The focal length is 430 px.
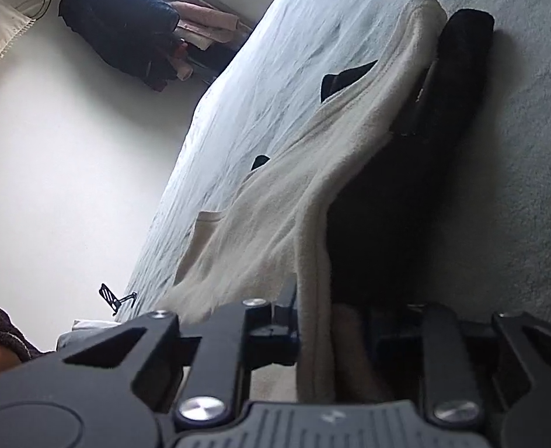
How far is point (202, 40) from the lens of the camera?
2.575 metres

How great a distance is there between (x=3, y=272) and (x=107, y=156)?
93.4 cm

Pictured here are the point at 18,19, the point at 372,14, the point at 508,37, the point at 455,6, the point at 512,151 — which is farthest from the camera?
the point at 18,19

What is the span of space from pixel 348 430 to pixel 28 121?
2.655 meters

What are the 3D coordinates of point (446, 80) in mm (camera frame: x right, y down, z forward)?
(71, -59, 164)

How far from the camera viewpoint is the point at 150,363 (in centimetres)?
7.5

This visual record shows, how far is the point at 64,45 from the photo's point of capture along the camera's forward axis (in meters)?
2.510

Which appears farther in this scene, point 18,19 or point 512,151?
point 18,19

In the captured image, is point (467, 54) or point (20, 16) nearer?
point (467, 54)

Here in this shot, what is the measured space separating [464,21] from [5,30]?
2878 millimetres

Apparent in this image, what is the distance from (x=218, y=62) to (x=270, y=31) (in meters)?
1.797

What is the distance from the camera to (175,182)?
155.3cm

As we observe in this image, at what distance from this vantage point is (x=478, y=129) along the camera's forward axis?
0.564 ft

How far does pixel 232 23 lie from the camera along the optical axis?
8.357 feet

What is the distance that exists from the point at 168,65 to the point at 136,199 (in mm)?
893

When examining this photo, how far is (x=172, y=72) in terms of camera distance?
103.85 inches

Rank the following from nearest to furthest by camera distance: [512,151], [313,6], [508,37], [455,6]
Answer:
[512,151] < [508,37] < [455,6] < [313,6]

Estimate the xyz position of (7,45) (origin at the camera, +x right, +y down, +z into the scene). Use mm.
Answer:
(-1691, -1018, 2131)

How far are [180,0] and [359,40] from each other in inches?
103.24

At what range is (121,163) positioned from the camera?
242.2 centimetres

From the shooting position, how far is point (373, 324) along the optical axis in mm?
98

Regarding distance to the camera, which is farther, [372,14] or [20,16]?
[20,16]

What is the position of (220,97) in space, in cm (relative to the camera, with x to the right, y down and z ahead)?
(-19.0, -41.9, 141.2)
